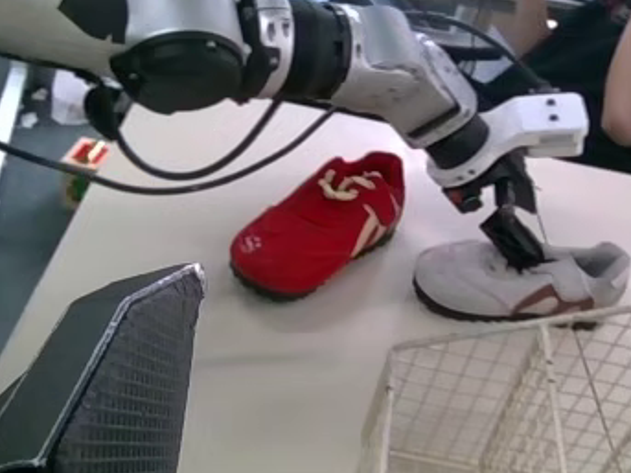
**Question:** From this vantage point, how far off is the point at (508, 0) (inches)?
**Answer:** About 50.0 inches

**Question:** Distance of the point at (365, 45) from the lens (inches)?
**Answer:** About 17.1 inches

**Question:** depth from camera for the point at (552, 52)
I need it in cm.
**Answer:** About 110.2 centimeters

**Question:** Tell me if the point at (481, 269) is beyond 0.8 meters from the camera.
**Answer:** No

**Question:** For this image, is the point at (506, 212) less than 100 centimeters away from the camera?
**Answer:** Yes

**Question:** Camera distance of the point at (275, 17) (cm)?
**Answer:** About 39.8 centimeters

